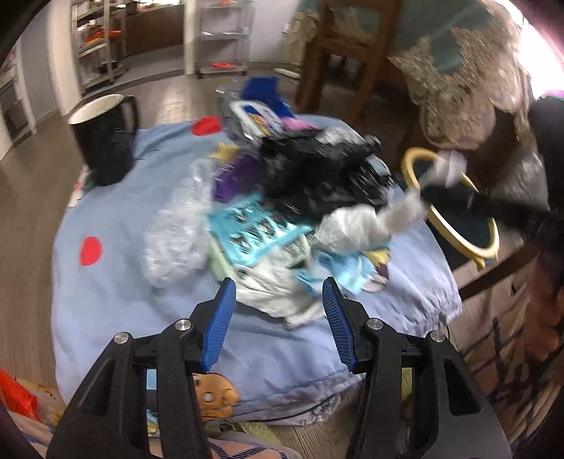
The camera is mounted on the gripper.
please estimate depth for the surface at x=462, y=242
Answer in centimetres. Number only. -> 23.2
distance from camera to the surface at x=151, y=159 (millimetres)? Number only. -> 274
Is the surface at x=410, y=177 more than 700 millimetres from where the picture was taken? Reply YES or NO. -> NO.
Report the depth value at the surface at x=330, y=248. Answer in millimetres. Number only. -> 162
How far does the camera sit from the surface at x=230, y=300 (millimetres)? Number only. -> 107
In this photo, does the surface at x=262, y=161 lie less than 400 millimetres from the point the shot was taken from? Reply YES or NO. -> YES.
